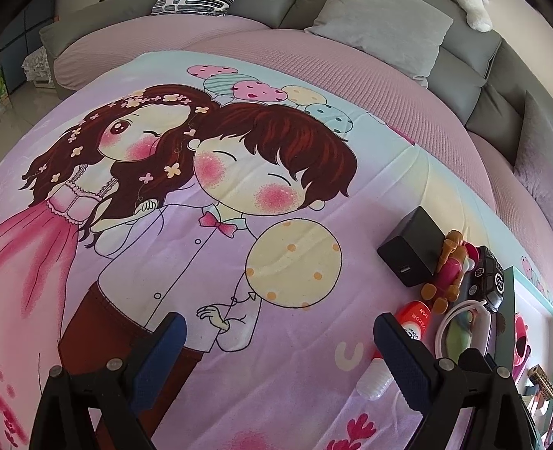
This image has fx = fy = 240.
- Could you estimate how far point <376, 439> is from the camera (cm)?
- The depth is 9.3 cm.
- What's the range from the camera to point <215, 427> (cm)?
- Estimated at 8.6 cm.
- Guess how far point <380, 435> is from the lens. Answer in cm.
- That's 9.5 cm.
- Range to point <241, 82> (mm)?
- Around 246 mm.
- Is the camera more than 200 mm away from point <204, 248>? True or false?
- False.
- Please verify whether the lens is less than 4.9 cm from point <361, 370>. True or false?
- False.
